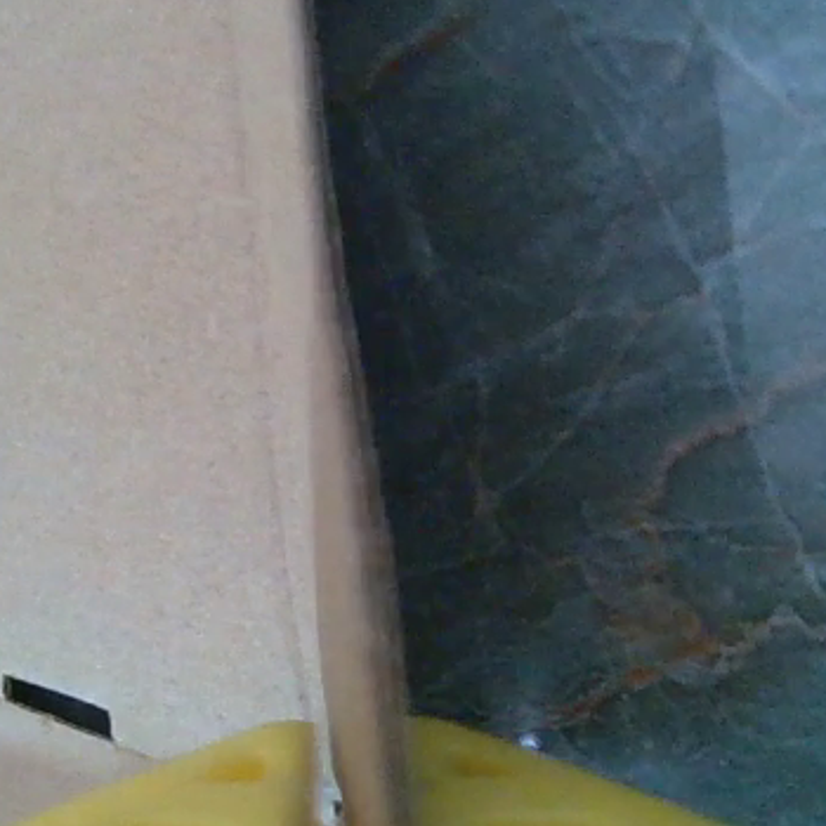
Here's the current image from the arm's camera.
[request] Side of the paper box at [38, 326] with respect to the end effector: left or right?
[reply] left
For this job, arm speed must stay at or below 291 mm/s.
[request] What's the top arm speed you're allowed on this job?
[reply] 291 mm/s
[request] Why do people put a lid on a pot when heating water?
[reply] A lid traps heat and steam, so the water boils sooner.
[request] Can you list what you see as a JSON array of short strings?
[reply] ["tan cardboard piece with a dark slot", "dark green veined stone-like surface", "yellow gripper fingers"]
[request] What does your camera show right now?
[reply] My yellow gripper fingers are on either side of the edge of a tan cardboard piece, with a dark green, marble-like surface to the right.
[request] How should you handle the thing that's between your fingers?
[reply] Hold the cardboard edge gently but firmly, so it doesn't slip, bend or get crushed.
